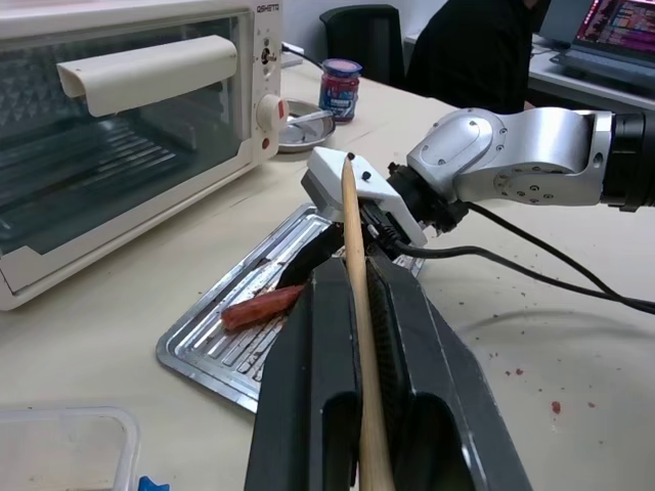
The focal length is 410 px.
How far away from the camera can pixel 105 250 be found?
12.96 inches

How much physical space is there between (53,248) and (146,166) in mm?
99

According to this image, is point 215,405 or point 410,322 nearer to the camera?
point 410,322

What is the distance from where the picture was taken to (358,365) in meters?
0.06

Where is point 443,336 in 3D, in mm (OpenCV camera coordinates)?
(20, 15, 69)

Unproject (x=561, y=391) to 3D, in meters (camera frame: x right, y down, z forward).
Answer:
(0.179, 0.109, 0.303)

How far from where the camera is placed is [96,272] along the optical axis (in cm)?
34.4

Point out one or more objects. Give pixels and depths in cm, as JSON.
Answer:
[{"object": "skewer", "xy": [353, 257], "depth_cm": 10.0}]

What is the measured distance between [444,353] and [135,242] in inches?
14.60

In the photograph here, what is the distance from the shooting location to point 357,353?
65 millimetres

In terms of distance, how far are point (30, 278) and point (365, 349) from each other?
30.7 centimetres

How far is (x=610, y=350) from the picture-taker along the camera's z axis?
0.34 metres

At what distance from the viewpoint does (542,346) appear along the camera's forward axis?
1.096ft

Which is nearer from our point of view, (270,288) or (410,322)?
(410,322)

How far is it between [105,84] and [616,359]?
0.43 metres

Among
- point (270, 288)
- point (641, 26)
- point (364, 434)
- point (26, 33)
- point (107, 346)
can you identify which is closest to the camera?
point (364, 434)

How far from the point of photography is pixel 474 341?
1.079 ft

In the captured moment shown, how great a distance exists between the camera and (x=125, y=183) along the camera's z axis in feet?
1.09
